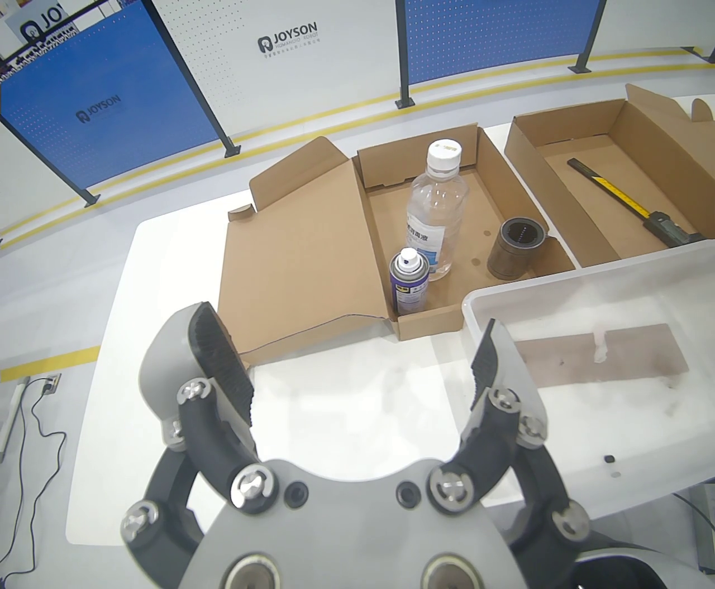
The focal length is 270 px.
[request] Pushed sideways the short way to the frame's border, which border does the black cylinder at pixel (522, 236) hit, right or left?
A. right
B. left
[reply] A
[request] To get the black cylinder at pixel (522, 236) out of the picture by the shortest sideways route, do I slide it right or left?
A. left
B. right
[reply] B
